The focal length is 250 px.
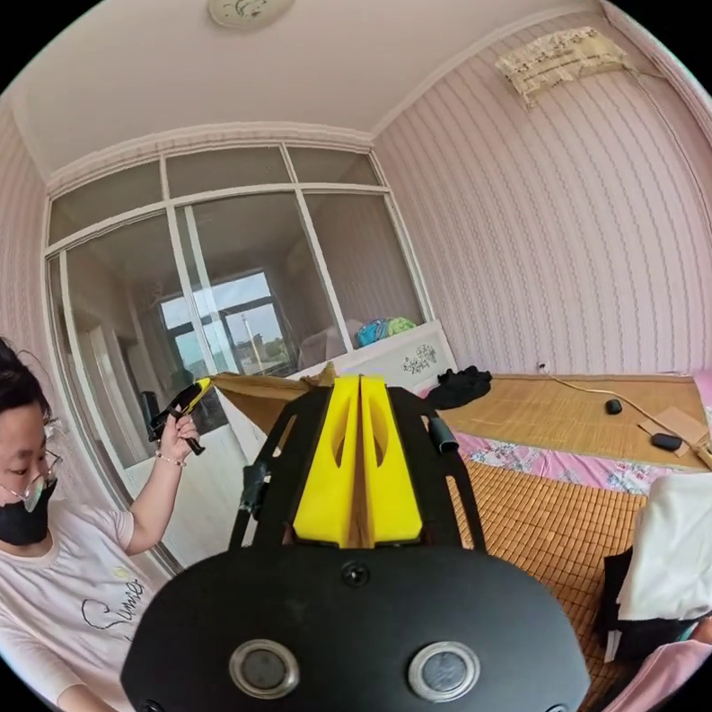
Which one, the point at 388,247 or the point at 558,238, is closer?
the point at 558,238

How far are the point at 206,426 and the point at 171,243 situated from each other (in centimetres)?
115.0

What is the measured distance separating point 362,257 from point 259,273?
2.692ft

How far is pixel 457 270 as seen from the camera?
1.781 meters

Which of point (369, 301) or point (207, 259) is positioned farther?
point (369, 301)

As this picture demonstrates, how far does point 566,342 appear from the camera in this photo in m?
1.285

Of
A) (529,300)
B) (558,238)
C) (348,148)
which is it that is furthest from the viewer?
(348,148)

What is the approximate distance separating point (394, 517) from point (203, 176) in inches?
78.16

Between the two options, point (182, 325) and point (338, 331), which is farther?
point (338, 331)

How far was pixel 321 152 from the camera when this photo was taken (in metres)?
1.691

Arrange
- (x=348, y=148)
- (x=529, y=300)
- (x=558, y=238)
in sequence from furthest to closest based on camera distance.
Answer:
(x=348, y=148) → (x=529, y=300) → (x=558, y=238)

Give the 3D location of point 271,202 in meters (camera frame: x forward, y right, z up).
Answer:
(1.543, -0.583, 1.076)

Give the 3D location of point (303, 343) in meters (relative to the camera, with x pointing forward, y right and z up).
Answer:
(1.758, -0.373, 0.091)

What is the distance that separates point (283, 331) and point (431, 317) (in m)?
1.215

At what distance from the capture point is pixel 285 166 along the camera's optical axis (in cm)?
154.8

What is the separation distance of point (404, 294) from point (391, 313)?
23.4 centimetres

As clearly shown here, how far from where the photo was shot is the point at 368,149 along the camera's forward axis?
6.196 feet

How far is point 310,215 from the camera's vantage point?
1.706 meters

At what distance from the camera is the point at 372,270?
2.003m

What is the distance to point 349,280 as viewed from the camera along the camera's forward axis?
192.5cm

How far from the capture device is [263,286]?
1.594 meters

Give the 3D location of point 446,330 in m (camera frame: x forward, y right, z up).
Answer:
(2.033, 0.755, 0.217)

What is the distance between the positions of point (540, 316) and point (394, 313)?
113.2 cm
